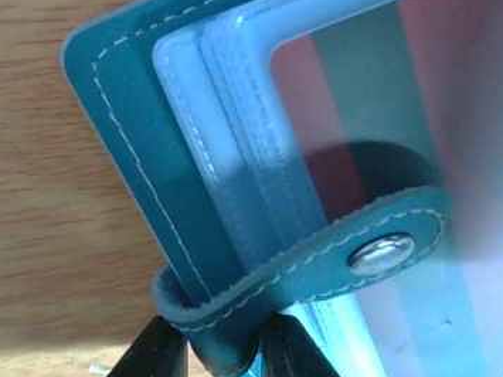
the snap strap at <390, 234> relative offset (hand frame):
2.5 centimetres to the right; 2.5 centimetres up; 0.2 centimetres back.
